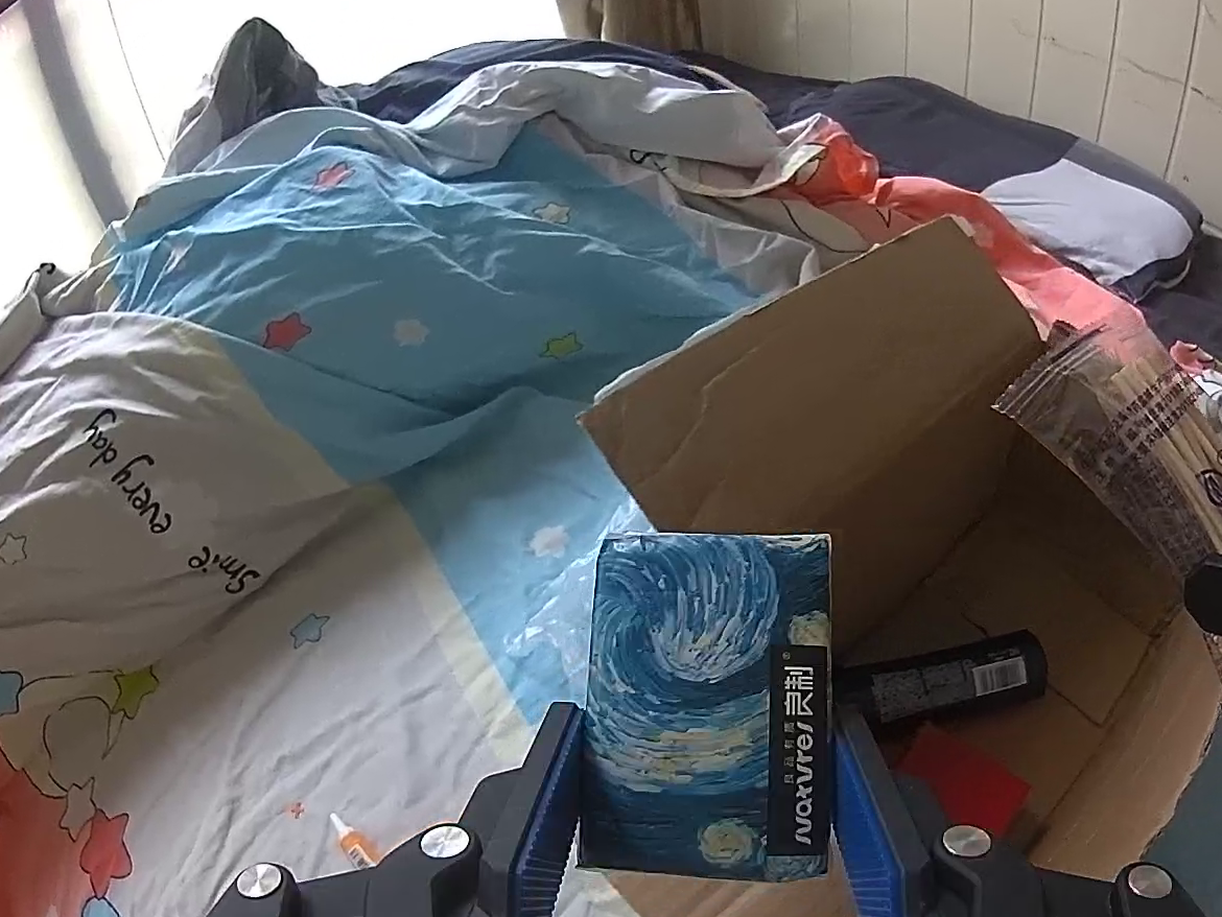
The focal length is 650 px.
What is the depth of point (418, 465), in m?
0.495
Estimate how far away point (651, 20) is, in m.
1.058
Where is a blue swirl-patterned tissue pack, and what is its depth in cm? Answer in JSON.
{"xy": [706, 768], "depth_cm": 10.6}
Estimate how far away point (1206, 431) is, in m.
0.111
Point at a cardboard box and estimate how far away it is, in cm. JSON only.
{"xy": [840, 409], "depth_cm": 24.8}
